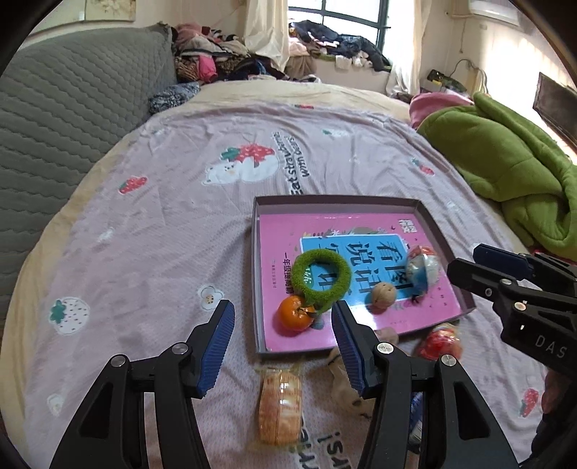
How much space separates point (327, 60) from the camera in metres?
1.83

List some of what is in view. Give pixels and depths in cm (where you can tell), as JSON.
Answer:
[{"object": "little orange tangerine", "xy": [295, 313], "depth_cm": 22.0}, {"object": "green fleece blanket", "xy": [512, 166]}, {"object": "brown walnut", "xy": [384, 294], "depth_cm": 23.9}, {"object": "shiny wrapped snack", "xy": [423, 266], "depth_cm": 24.3}, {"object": "shallow tray", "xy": [325, 202], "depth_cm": 34.5}, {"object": "fuzzy green ring", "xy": [321, 278]}]

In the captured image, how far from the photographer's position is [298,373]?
0.657ft

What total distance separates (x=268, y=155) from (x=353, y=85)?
8.349 feet

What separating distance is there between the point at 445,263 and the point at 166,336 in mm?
405

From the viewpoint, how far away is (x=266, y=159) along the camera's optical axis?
44.3 cm

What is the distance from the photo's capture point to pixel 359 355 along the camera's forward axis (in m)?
0.08

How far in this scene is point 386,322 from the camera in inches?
9.51

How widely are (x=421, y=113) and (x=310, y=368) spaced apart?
0.88m

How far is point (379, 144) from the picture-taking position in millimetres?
532

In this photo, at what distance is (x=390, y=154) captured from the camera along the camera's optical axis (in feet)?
1.65

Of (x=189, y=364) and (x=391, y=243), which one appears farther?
(x=391, y=243)

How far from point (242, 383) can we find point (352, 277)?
18.6 centimetres

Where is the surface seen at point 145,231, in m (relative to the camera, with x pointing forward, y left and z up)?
(0.305, 0.223, 0.025)

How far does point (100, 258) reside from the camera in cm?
26.3

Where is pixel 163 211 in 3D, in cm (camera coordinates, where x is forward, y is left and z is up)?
(33.4, 20.5, 6.0)

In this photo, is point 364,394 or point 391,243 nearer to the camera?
point 364,394

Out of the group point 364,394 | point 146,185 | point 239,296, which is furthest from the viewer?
point 146,185
